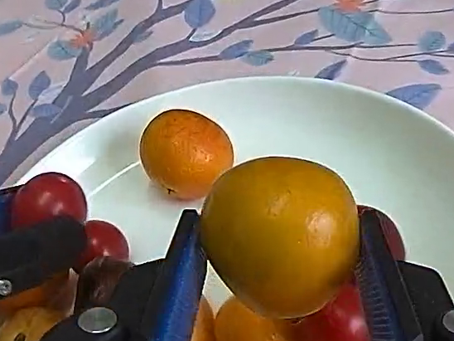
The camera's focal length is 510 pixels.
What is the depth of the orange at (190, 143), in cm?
24.9
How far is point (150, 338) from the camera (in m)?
0.07
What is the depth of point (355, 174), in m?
0.25
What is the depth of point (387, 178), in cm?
24.2
